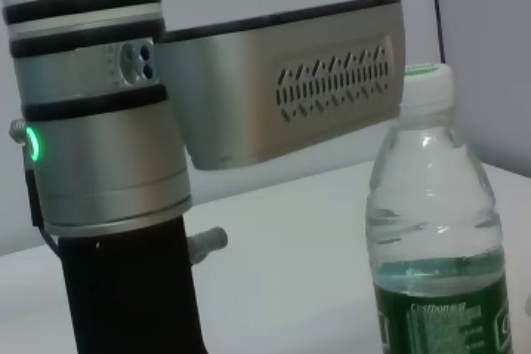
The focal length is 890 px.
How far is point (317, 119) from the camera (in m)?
0.31
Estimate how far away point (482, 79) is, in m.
0.84
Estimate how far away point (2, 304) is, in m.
0.70
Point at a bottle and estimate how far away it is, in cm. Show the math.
Pixel: (442, 268)
Edges: (369, 269), (505, 252)
Size in pixels = sqrt((505 - 369)**2 + (269 - 252)**2) = 137 px
True size ~ 5.9 cm
Distance from the camera = focal length * true size / size in pixels = 890 * 5.9 / 137 = 38.3 cm
